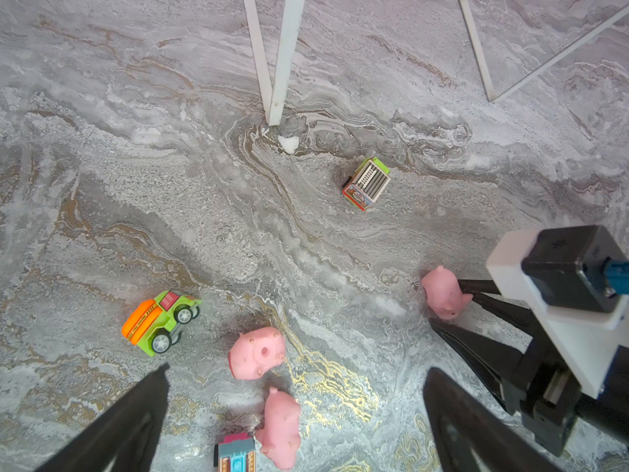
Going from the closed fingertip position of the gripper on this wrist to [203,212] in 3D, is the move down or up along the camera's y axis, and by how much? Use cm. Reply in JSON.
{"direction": "up", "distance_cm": 6.9}

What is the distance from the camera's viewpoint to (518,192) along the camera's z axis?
334mm

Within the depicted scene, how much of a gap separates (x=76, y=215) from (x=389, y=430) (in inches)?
12.61

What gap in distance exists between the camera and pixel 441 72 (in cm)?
33.2

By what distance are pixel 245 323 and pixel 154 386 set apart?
0.473 feet

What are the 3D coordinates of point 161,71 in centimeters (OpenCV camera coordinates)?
(-14.5, -14.5, 23.8)

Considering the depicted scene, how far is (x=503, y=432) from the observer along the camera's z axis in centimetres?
7.0

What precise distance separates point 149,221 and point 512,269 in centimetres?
25.7

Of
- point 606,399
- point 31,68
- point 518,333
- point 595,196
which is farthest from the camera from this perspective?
point 595,196

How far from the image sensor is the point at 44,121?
0.671 ft

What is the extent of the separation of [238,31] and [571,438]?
0.529 meters

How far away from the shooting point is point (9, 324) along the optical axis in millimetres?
179

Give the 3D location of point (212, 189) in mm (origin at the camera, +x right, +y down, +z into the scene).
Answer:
(-93, -40, 235)

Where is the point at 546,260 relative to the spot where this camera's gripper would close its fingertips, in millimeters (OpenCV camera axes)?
(124, -38, 48)

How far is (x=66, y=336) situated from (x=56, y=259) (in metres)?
0.056

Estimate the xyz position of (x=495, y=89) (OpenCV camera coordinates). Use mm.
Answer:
(229, -175, 352)

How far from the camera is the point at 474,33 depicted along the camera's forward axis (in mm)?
355

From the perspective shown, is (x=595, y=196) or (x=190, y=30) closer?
(x=190, y=30)

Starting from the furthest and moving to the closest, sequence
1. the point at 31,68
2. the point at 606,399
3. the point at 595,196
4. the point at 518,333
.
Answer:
the point at 595,196 > the point at 518,333 > the point at 31,68 > the point at 606,399

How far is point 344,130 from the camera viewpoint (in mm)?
282

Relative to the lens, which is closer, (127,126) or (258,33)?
(127,126)

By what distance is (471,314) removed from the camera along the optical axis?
11.40 inches

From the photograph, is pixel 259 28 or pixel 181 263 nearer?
pixel 181 263

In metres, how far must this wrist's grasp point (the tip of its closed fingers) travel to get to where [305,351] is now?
0.149

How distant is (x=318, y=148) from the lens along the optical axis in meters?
0.271

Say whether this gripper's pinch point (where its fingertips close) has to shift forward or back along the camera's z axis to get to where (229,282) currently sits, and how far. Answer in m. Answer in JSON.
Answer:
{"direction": "forward", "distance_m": 0.131}

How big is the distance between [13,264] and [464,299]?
0.380m
